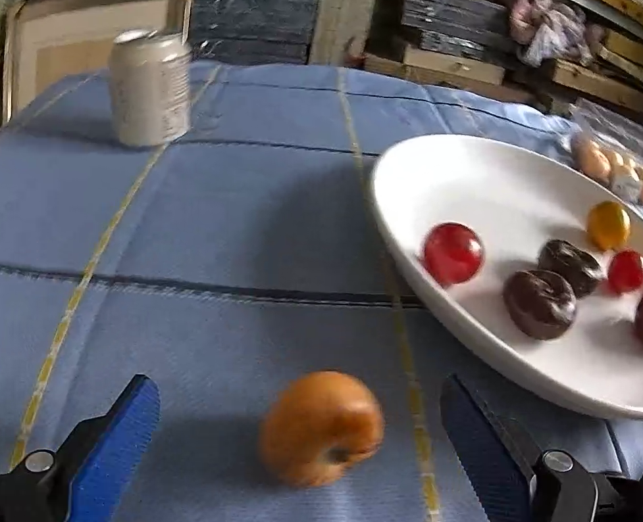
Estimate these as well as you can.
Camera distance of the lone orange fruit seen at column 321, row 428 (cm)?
About 10.9 centimetres.
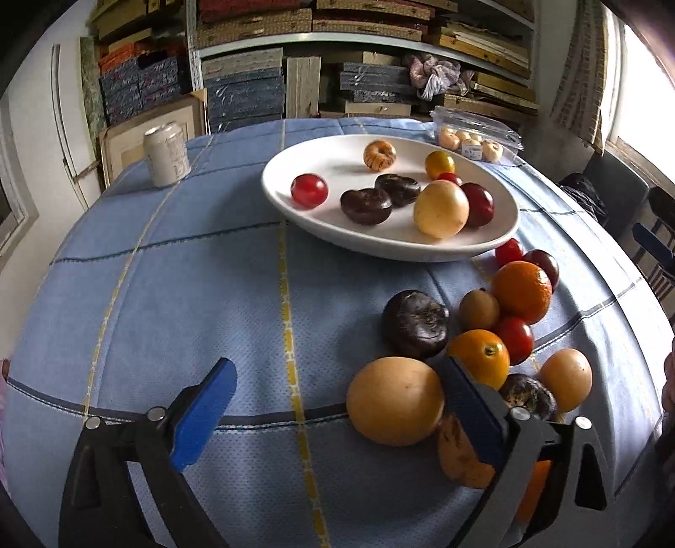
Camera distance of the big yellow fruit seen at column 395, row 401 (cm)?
About 9.7 centimetres.
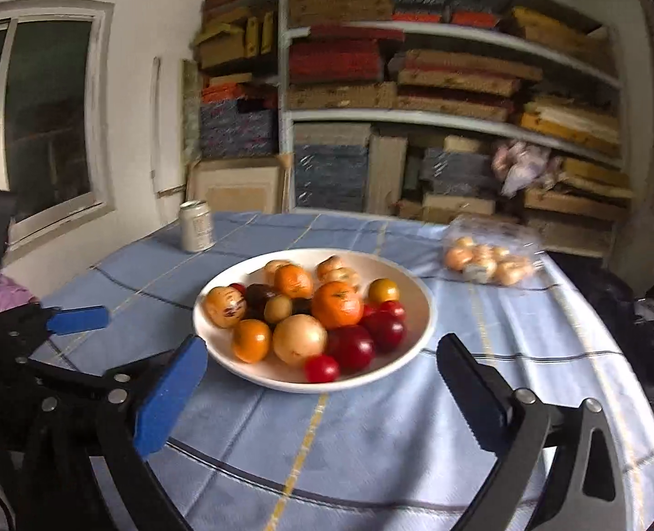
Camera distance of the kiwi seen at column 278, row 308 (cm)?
About 25.3 centimetres.
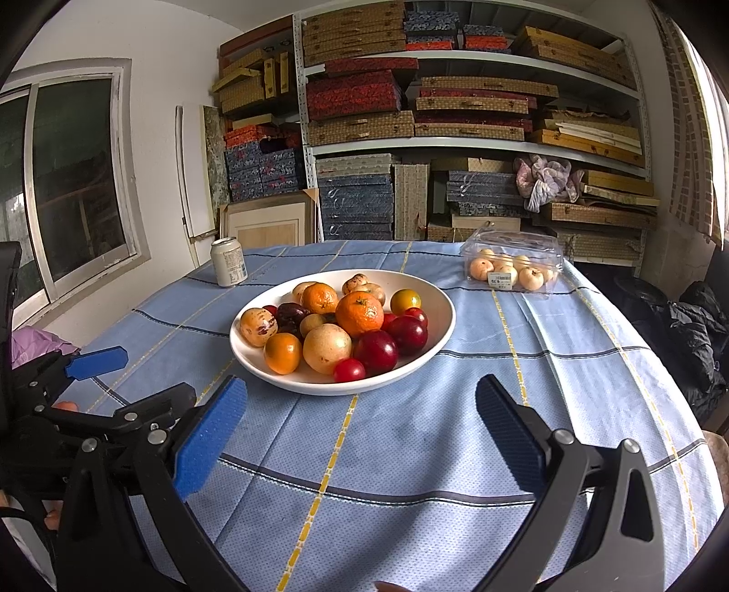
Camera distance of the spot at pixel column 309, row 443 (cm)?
About 19.9 centimetres.
